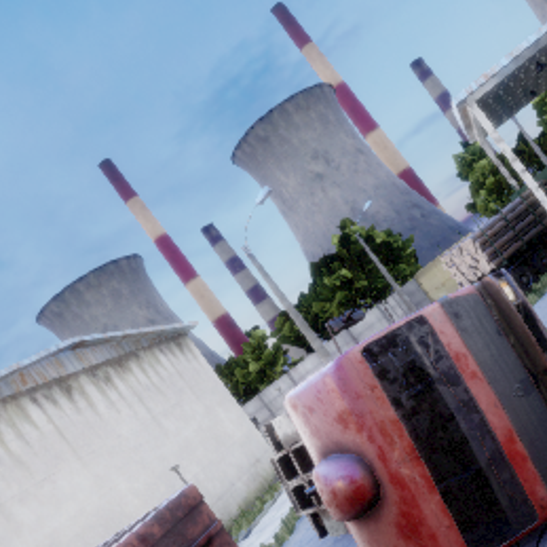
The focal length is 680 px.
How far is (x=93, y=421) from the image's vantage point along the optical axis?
23.7 meters

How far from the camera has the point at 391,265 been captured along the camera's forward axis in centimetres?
5234

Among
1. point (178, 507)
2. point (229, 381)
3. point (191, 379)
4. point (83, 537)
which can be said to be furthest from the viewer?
point (229, 381)

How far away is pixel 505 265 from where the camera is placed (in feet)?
92.8

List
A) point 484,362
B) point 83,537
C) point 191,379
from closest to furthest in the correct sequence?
point 484,362 < point 83,537 < point 191,379

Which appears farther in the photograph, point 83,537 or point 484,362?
point 83,537

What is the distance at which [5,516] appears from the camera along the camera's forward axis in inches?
738

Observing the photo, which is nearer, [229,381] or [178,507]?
[178,507]

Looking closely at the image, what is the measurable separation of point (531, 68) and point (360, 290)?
2191 cm

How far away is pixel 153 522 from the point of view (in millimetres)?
6475

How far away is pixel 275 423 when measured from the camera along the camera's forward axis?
14775 mm

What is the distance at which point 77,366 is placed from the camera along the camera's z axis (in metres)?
25.0

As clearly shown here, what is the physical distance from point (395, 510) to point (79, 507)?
15415mm

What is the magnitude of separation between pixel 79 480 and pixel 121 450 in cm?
242

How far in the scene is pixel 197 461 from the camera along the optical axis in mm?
26587

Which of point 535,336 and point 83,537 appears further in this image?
point 83,537

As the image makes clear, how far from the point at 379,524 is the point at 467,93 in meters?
21.3

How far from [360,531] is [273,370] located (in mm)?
44346

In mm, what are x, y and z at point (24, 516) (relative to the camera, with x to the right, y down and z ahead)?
(-6456, 6533, 19173)

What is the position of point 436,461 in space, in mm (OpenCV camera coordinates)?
(2442, 2807, 9695)

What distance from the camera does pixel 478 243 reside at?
27611mm

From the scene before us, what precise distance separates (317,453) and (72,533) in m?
13.7

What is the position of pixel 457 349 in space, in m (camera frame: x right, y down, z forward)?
(2.25, 0.93, 7.90)
